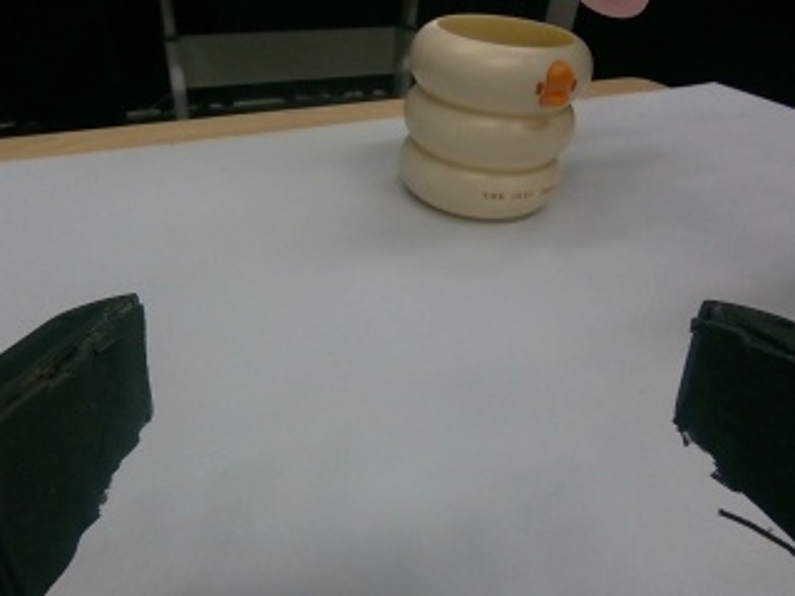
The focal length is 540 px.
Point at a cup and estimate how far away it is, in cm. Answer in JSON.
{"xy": [500, 68], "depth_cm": 27.3}
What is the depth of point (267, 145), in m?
0.402
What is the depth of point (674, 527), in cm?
17.8
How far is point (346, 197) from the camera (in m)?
0.344
